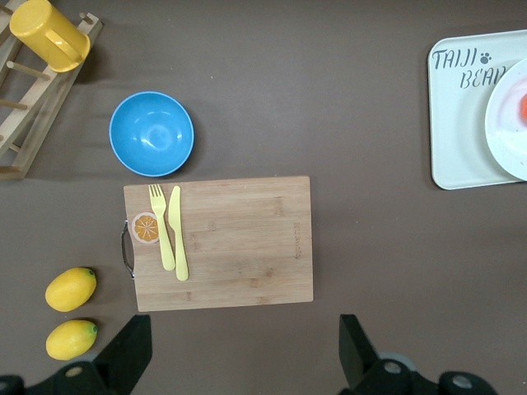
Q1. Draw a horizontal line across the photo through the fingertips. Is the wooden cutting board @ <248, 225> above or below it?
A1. above

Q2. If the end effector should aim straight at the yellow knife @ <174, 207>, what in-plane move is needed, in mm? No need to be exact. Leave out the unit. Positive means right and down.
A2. [-151, -15]

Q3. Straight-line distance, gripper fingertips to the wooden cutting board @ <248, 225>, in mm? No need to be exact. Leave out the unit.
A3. 411

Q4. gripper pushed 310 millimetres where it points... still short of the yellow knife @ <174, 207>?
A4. yes

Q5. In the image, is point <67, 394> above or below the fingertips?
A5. below

